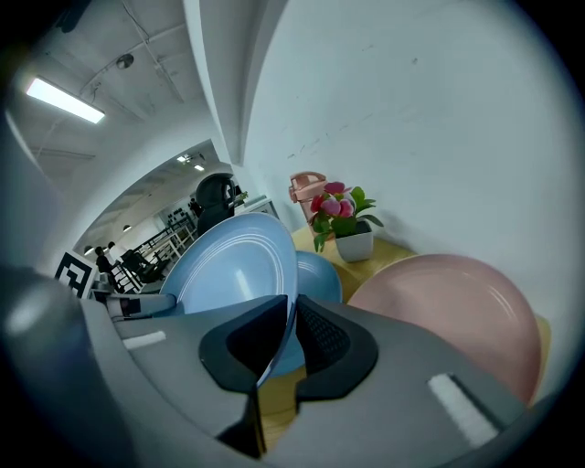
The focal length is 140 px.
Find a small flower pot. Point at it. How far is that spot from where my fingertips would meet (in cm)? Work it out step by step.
Where the fingertips would meet: pixel (285, 290), depth ≈ 10.7 cm
Small flower pot: pixel (354, 248), depth ≈ 23.0 cm
Forward = object depth - fingertip depth = 23.0 - 10.7 = 12.3 cm
Right of the fingertips ≈ 11.4 cm
Down from the fingertips ≈ -1.5 cm
Straight-line distance = √(forward² + right² + down²) = √(12.3² + 11.4² + (-1.5)²) = 16.8 cm
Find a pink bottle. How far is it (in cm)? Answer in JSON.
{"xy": [305, 184], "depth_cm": 30.6}
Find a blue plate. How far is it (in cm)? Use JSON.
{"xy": [320, 281], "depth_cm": 22.2}
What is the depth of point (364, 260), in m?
0.25
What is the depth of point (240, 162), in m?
2.18
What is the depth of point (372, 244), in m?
0.22
